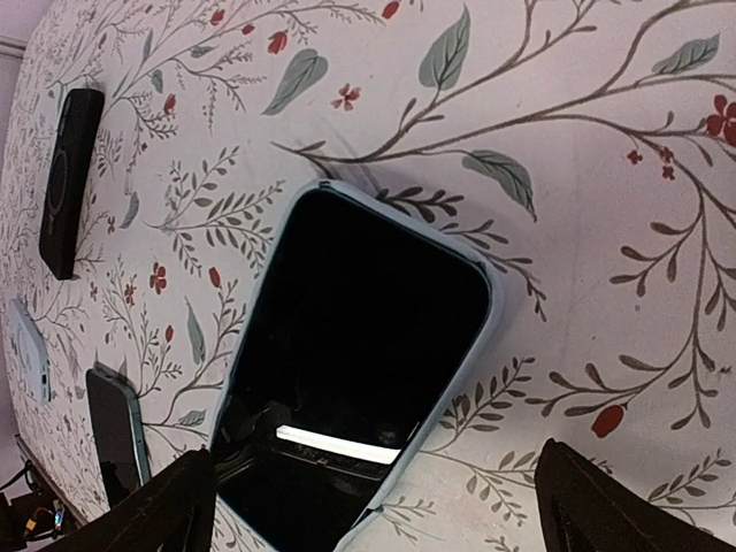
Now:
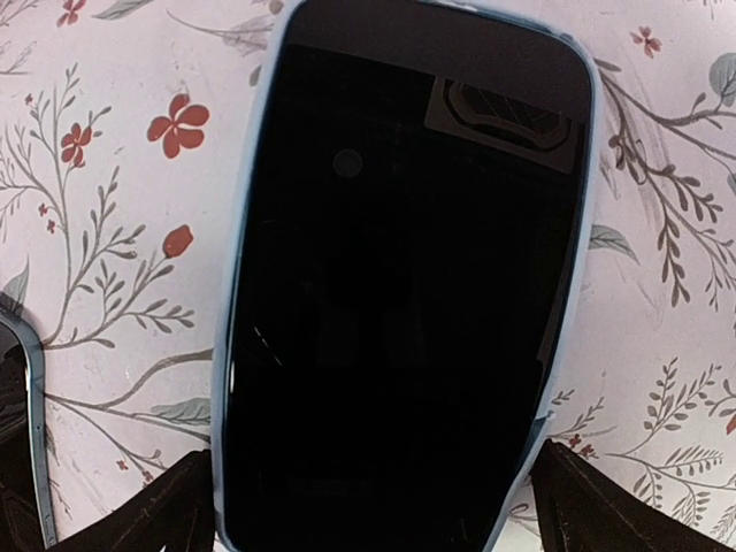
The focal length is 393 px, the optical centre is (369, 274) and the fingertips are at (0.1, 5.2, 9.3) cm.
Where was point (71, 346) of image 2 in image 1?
[147, 394]
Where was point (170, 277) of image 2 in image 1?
[171, 351]
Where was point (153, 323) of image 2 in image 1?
[170, 375]
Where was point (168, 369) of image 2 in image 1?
[179, 397]
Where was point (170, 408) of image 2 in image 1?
[184, 418]
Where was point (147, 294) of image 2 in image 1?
[166, 361]
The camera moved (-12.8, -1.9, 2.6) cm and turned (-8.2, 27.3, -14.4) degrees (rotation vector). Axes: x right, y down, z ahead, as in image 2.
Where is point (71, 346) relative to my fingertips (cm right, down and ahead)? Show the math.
Match in image 1: (147, 394)
Lens distortion: too large to triangulate
Estimated depth ≈ 9.2 cm
Right of the camera ≈ -8.9 cm
Down from the camera ≈ 2.2 cm
From the fingertips = (right, down, depth) − fingertips = (-8.9, 2.2, 9.2) − (0.1, 5.2, 9.3) = (-9.0, -3.0, -0.1) cm
Between the fingers? no
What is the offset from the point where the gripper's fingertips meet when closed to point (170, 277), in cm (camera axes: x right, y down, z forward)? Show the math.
Match in image 1: (171, 351)
Lens distortion: too large to triangulate
Estimated depth ≈ 9.0 cm
Right of the camera ≈ -5.0 cm
Down from the camera ≈ 0.1 cm
From the fingertips = (right, down, depth) − fingertips = (-5.0, 0.1, 9.0) − (0.1, 5.2, 9.3) = (-5.1, -5.1, -0.3) cm
Between the fingers? no
